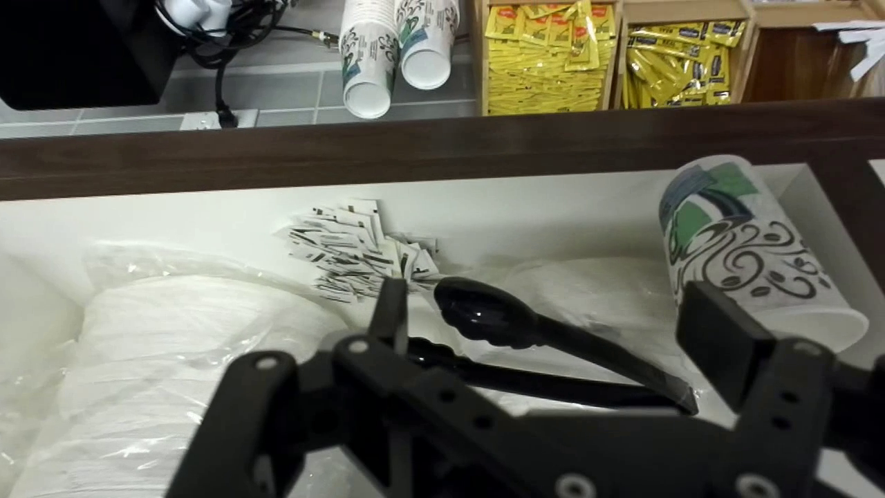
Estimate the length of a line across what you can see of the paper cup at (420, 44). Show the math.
Real size: about 6.3 cm
Edges: (400, 44), (452, 44)
Apparent size = 452 - 400 = 52 px
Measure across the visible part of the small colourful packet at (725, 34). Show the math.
Real size: about 4.1 cm
Edges: (707, 34), (742, 34)
Apparent size = 742 - 707 = 35 px
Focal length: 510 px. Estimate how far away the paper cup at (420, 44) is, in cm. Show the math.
Distance from the camera = focal length * real size / apparent size = 510 * 6.3 / 52 = 61.8 cm
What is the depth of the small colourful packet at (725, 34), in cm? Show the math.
Distance from the camera = focal length * real size / apparent size = 510 * 4.1 / 35 = 59.7 cm
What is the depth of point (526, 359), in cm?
39.7
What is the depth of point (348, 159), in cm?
32.8
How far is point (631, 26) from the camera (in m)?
0.628
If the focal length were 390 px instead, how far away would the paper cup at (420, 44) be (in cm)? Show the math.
Distance from the camera = focal length * real size / apparent size = 390 * 6.3 / 52 = 47.2 cm
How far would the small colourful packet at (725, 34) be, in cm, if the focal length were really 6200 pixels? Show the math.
Distance from the camera = focal length * real size / apparent size = 6200 * 4.1 / 35 = 726.3 cm
